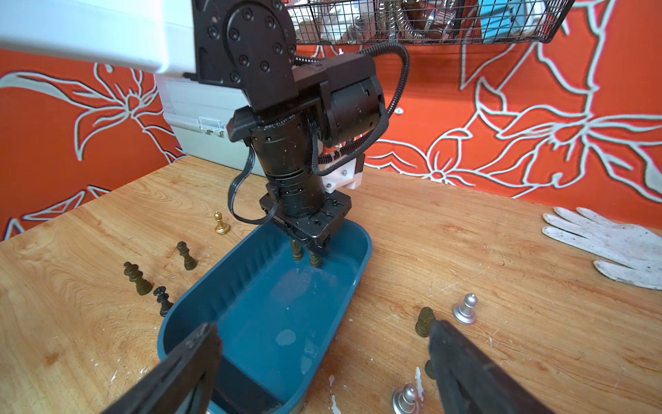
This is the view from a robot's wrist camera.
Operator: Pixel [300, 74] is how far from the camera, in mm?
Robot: 200 millimeters
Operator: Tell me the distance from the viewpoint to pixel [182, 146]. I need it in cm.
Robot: 70.7 centimeters
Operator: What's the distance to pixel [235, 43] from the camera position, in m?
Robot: 0.158 meters
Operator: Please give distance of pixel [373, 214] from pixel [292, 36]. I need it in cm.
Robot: 35.2 centimeters
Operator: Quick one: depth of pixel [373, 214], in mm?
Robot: 472 millimeters
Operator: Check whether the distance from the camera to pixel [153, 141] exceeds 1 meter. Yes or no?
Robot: No
